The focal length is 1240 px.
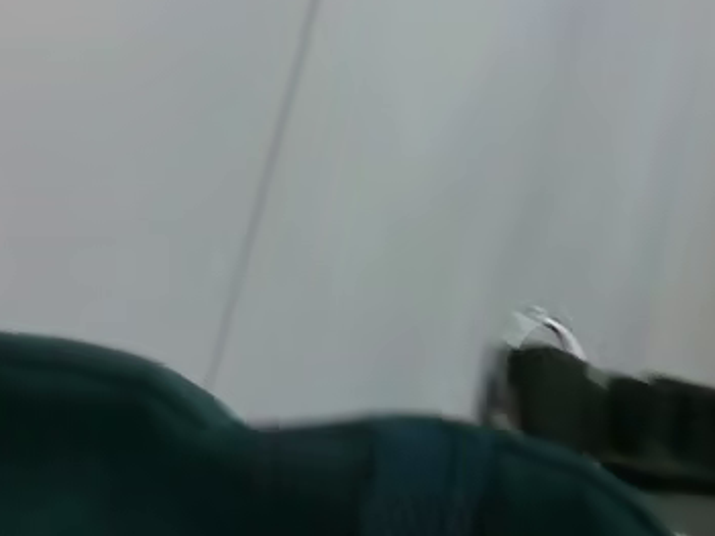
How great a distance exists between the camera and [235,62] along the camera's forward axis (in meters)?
0.651

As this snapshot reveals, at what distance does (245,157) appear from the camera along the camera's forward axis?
2.203 feet

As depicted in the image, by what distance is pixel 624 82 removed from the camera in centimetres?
109.4

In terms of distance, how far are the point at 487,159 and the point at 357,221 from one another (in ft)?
0.551

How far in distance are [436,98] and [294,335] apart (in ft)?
0.657

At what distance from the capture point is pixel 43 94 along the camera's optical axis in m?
0.548

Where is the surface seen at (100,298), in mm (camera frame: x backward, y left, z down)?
(-600, 124, 15)

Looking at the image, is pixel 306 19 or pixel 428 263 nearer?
pixel 306 19

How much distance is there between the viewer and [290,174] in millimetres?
708

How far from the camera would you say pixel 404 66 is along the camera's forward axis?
0.789 metres

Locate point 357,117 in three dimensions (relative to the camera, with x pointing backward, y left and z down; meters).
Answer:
(-0.755, 0.000, -0.092)

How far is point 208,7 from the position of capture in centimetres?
62.7

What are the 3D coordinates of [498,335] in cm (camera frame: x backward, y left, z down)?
(-97.5, -11.1, 5.3)

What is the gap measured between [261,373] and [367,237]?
123 millimetres

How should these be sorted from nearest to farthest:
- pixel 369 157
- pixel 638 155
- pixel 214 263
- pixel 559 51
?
1. pixel 214 263
2. pixel 369 157
3. pixel 559 51
4. pixel 638 155

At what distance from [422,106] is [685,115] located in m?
0.513

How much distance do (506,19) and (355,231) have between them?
8.72 inches

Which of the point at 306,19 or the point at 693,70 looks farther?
the point at 693,70

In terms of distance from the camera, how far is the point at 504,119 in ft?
3.003

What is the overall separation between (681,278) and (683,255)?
0.025 meters

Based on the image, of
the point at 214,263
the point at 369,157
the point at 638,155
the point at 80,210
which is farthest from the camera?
the point at 638,155

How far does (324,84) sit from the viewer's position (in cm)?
72.1

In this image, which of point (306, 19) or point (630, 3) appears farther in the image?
point (630, 3)
